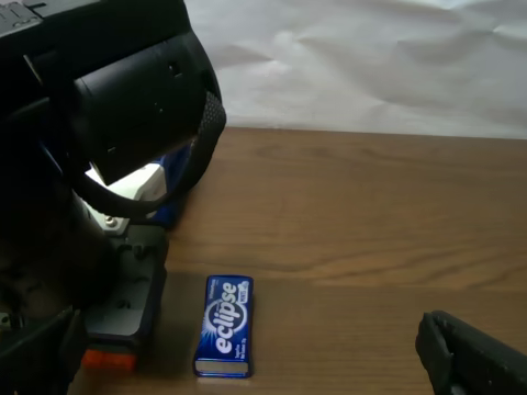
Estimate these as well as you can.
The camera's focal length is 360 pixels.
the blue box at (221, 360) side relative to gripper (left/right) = left
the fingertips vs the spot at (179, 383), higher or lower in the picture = higher
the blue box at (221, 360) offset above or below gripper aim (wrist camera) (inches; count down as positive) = 5.3
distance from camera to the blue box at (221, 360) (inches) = 9.5
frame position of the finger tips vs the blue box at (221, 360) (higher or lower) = higher
